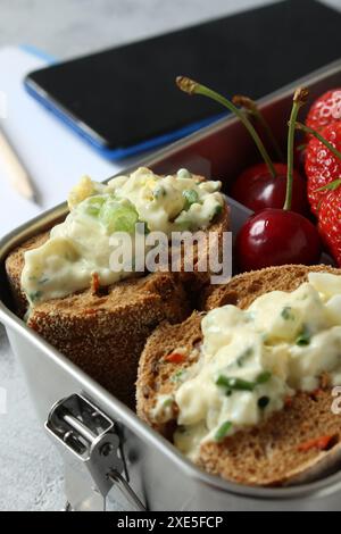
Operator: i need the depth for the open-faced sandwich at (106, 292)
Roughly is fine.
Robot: It's about 16 inches away.
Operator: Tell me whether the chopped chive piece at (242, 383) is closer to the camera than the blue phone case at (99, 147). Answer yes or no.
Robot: yes
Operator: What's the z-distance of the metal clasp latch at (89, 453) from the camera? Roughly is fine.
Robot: I'd say 14 inches.
